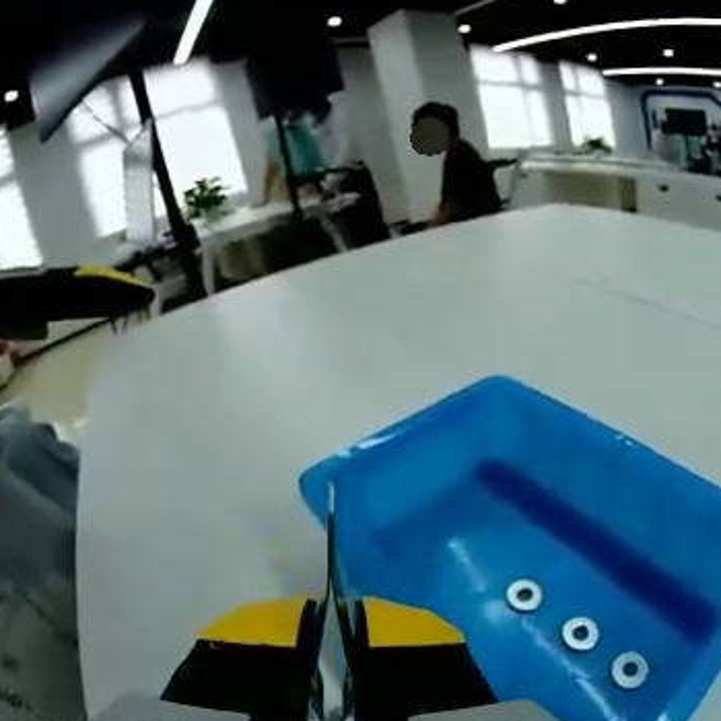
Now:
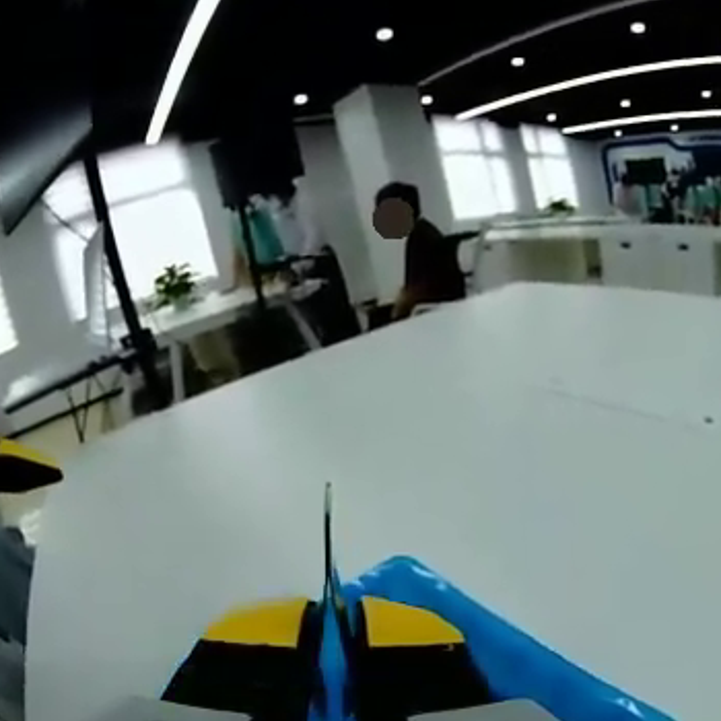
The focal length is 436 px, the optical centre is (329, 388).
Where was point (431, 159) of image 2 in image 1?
[468, 86]
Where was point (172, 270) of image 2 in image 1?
[202, 184]
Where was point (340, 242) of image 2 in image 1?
[374, 160]
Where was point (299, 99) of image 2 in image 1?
[333, 22]
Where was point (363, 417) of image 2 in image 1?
[416, 297]
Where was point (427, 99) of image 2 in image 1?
[465, 28]
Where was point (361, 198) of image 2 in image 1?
[396, 119]
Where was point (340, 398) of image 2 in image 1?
[391, 283]
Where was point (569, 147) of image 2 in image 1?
[609, 89]
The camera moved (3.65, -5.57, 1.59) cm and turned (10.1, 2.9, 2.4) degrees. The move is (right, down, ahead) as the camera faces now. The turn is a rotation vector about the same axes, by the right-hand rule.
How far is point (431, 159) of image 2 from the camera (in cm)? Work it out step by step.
Match in image 1: (468, 86)
Lens distortion: too large to triangulate
Depth by eye ≈ 369.3 cm
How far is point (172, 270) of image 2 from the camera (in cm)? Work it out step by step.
Match in image 1: (202, 184)
Lens distortion: too large to triangulate
Depth by eye ≈ 293.2 cm
